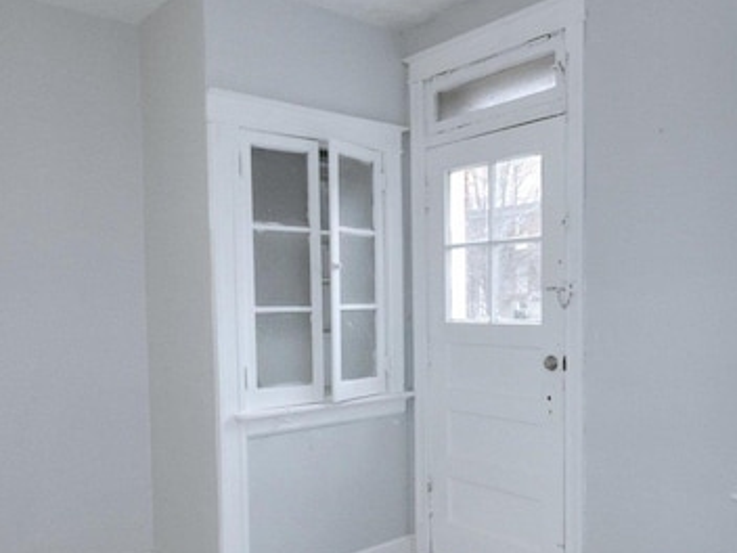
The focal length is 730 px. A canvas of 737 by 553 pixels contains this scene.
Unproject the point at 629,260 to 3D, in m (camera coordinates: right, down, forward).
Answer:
(1.02, -0.06, 2.83)

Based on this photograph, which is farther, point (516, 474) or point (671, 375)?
point (516, 474)

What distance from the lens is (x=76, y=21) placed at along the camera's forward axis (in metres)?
3.68

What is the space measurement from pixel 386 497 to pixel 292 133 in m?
1.88

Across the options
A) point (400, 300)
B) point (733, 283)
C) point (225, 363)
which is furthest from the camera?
point (400, 300)

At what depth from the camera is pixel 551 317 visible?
3.13 metres

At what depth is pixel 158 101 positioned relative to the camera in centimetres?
368

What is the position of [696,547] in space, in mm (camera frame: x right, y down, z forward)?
(1204, 995, 2544)

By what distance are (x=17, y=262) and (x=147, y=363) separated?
2.48 feet

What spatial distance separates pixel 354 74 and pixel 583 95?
1205 millimetres

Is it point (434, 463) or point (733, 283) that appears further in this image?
point (434, 463)

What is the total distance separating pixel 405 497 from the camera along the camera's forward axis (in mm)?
3837

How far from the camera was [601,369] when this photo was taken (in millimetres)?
2908

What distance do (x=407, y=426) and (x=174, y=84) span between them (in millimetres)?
2011

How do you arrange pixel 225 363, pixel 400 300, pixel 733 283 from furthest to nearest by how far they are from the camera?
pixel 400 300 → pixel 225 363 → pixel 733 283

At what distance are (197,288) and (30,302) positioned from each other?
80 centimetres

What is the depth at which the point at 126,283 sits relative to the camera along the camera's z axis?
375 centimetres

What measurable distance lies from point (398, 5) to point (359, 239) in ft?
3.65

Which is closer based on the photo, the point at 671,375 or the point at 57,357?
the point at 671,375

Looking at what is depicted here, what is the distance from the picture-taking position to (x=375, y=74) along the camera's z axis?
382 cm

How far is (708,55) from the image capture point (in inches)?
102

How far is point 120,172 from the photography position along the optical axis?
377cm

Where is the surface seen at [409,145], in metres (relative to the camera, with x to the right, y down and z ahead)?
(0.22, -0.67, 3.87)
